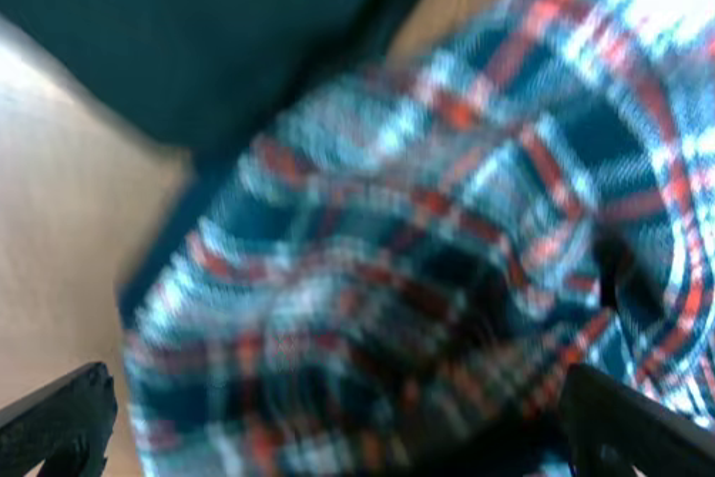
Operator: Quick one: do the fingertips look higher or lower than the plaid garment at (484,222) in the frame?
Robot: lower
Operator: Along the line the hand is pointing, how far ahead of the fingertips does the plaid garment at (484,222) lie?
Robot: 7.6 centimeters
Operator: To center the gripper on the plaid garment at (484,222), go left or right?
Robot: right
